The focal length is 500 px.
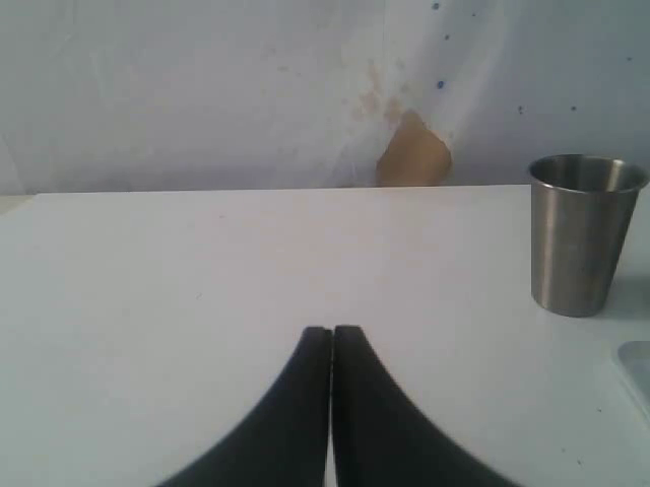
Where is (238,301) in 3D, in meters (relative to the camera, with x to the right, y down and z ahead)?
(-0.080, 0.076, 0.469)

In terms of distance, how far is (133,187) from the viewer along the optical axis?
792mm

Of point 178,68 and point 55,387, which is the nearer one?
point 55,387

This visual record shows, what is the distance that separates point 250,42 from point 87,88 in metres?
0.250

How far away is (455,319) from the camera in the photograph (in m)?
0.428

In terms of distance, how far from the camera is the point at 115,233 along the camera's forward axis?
620 mm

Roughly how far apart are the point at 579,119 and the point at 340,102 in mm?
325

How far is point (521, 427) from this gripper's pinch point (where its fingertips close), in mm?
259

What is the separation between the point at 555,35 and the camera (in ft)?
2.103

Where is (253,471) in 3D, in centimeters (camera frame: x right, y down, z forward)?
(-0.9, 3.1, 6.2)

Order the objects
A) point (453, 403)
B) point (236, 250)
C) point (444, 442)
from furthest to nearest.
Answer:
point (236, 250) > point (453, 403) > point (444, 442)

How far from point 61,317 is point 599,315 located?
474 millimetres

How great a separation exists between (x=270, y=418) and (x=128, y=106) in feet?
2.418

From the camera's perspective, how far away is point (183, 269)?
0.531 meters

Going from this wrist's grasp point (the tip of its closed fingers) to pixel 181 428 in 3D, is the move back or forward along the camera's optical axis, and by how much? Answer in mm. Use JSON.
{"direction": "forward", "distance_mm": 219}

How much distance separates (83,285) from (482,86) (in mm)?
546

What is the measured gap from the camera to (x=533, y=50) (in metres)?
0.651

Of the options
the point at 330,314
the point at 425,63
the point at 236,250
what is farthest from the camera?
the point at 425,63

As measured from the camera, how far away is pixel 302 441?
7.0 centimetres

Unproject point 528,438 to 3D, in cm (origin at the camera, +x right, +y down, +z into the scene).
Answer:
(12.8, 13.6, 31.6)

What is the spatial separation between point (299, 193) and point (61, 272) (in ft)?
1.020

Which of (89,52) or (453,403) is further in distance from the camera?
(89,52)

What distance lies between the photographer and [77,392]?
1.233 feet

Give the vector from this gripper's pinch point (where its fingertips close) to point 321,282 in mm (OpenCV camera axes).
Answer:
(-3, 29, 371)

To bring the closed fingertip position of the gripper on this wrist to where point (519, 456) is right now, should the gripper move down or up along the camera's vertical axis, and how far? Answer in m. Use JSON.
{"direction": "down", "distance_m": 0.110}

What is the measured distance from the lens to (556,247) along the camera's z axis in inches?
15.73
